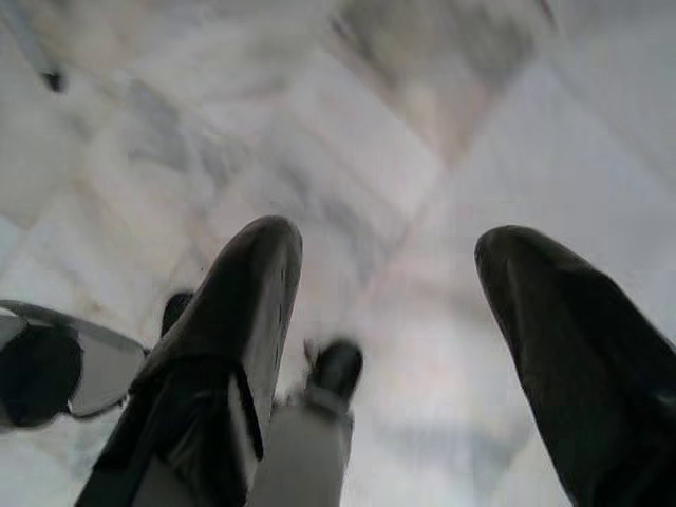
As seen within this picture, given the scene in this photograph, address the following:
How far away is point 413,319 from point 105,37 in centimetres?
78.1

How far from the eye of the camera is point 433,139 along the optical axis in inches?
26.99

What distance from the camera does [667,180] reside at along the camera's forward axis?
65.3 cm

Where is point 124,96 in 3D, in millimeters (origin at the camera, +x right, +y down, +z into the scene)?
(-385, -278, 772)

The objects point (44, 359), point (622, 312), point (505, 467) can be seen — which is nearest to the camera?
point (622, 312)

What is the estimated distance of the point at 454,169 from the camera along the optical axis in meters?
0.677

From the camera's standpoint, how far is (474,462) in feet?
2.080

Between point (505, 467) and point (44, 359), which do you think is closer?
point (44, 359)

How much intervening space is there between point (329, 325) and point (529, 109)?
0.467 m

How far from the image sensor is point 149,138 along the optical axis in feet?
2.426

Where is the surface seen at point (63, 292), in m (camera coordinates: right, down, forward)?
(-0.457, 0.069, 0.715)

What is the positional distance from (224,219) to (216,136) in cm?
14.3

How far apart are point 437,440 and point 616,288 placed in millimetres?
644

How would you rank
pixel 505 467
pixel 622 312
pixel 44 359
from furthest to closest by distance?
1. pixel 505 467
2. pixel 44 359
3. pixel 622 312

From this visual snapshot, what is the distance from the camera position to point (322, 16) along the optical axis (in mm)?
732

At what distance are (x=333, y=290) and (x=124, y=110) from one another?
0.497m

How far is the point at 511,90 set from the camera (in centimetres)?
68.4

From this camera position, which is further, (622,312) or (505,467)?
(505,467)

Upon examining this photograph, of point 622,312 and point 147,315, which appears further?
point 147,315

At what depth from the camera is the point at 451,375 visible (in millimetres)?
645

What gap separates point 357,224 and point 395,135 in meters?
0.157

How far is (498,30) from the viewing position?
69.7 centimetres

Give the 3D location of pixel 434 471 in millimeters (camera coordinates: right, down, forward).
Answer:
(145, 329, 637)
